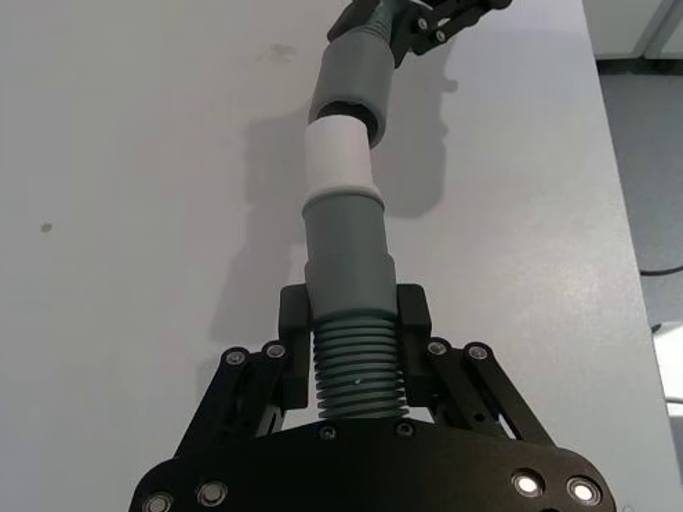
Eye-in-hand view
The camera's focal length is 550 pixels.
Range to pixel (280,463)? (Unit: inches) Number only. 4.2
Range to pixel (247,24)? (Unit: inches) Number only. 15.4
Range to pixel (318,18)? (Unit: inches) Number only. 15.6
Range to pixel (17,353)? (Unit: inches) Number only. 11.1
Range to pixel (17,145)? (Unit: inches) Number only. 13.6
